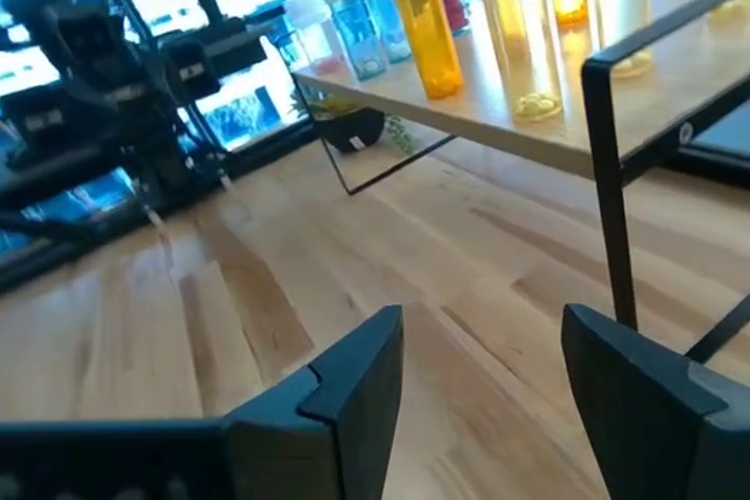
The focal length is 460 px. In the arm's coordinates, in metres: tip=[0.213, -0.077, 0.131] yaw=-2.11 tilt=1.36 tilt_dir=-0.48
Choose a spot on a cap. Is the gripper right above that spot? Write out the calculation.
Cap: at (309, 12)
Spot straight below the gripper: below the image
Error right in the image ~ -0.111 m
Error up in the image ~ 0.336 m
Image right, in the arm's axes = (cos(yaw), sin(yaw)) = (cos(-2.11), sin(-2.11)) = (-0.513, -0.858)
Image up, in the arm's axes = (-sin(yaw), cos(yaw)) = (0.858, -0.513)
Move = error right * image right + error up * image up = -0.111 * (-0.513, -0.858) + 0.336 * (0.858, -0.513) = (0.345, -0.077) m
New position = tip + move = (0.213, -0.077) + (0.345, -0.077) = (0.558, -0.154) m
Distance to move = sqrt(0.345**2 + (-0.077)**2) = 0.353 m
Lined up (within 0.02 m)? 0.353 >= 0.02, so no
